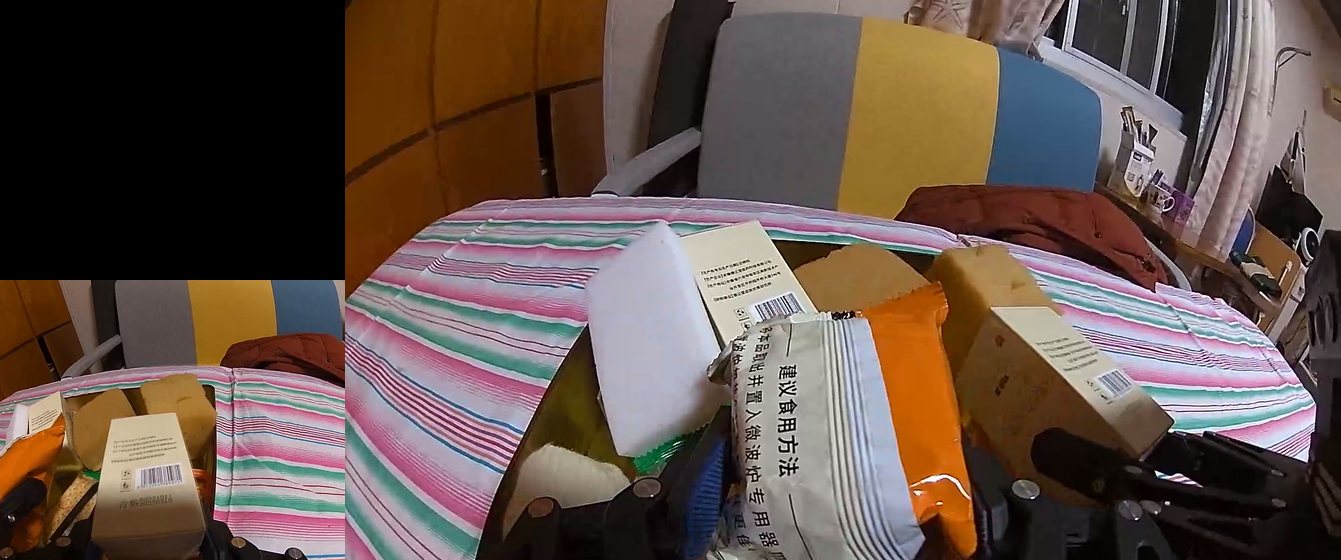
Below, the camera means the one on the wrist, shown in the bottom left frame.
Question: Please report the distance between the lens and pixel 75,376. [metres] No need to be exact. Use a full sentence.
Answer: Pixel 75,376 appears at a camera distance of 0.64m.

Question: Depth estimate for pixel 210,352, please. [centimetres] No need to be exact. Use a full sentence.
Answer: The camera sees pixel 210,352 at a depth of 86cm.

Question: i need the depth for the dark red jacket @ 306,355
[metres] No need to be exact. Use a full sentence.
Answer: Relative to the camera, the dark red jacket @ 306,355 sits at a depth of 0.36m.

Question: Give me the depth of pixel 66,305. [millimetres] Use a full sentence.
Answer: In this image, the depth of pixel 66,305 is roughly 1111mm.

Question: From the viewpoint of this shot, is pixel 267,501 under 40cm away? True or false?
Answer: True.

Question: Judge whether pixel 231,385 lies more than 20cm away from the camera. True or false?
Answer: True.

